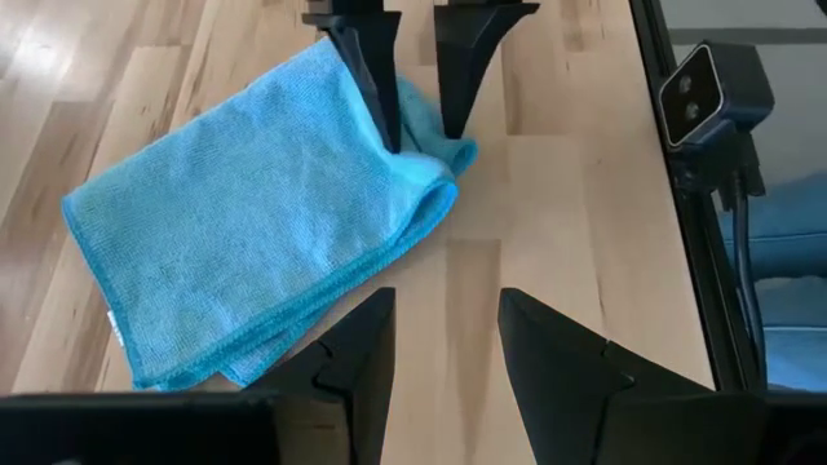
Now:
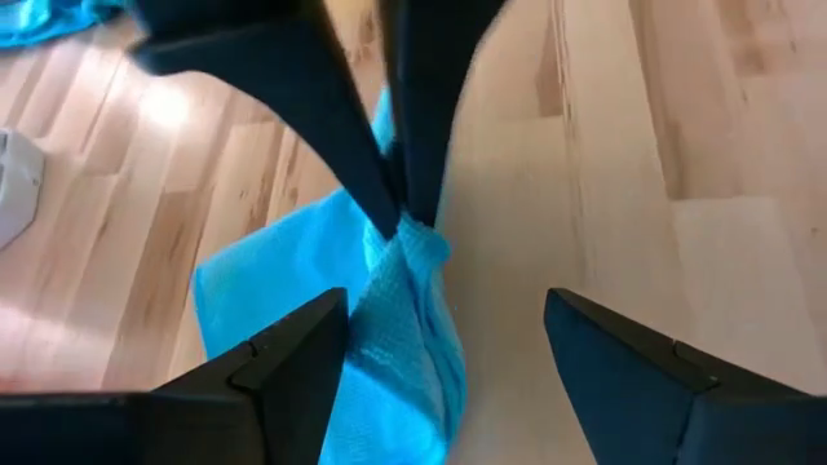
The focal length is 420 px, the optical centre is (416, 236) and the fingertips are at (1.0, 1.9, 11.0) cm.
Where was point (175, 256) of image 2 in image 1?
[67, 162]
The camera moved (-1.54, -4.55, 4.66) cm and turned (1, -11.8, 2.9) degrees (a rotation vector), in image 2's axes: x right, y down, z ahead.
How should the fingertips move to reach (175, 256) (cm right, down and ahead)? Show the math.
In image 1: (67, 162)
Lens distortion: small
With the camera's turn undone = (67, 162) rotated by (-1, 11.8, -2.9) degrees = (191, 192)
Disparity in y = 192 - 256 = -64 px
Pixels from centre = 192 - 236 = -44 px
Depth = (focal length · move down - pixels from centre · move ahead) / disparity = (420 · (-4.55) - (-44) · 4.66) / (-64) = (-1911 - (-205.04)) / (-64) = -1705.96 / (-64) = 26.7 cm
Right of the camera ≈ -15.6 cm
Down from the camera ≈ 1.3 cm
From the fingertips = (right, down, depth) - fingertips = (-15.6, 1.3, 26.7) - (1.0, 1.9, 11.0) = (-16.6, -0.6, 15.7) cm
Between the fingers? no
